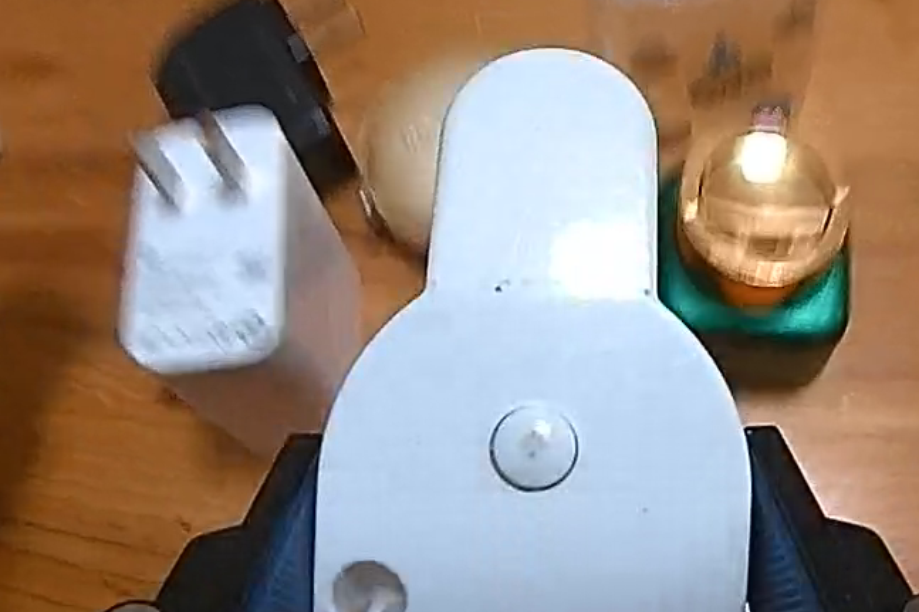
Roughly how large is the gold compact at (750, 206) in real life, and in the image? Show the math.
True size ≈ 3.1 cm
Edges: (692, 148), (818, 274)
Size in pixels = √((818 − 692)² + (274 − 148)²) = 178 px
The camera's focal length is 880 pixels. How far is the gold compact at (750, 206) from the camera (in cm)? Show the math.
Distance from the camera = focal length × true size ÷ size in pixels = 880 × 3.1 ÷ 178 = 15.3 cm
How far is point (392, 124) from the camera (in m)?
0.191
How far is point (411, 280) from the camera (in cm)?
18.9
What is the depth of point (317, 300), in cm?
15.1
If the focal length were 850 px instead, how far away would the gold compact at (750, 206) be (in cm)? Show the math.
Distance from the camera = focal length × true size ÷ size in pixels = 850 × 3.1 ÷ 178 = 14.8 cm
